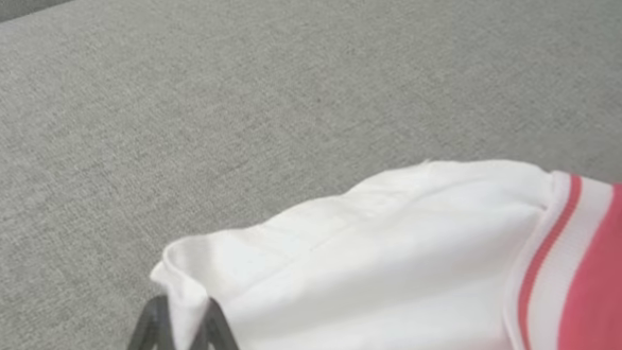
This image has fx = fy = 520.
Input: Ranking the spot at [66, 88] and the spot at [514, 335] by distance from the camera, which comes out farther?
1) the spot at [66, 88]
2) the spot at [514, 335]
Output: 1
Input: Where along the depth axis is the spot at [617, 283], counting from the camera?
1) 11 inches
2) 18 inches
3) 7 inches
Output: 3
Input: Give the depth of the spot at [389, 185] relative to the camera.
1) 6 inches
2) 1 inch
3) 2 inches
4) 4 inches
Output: 1
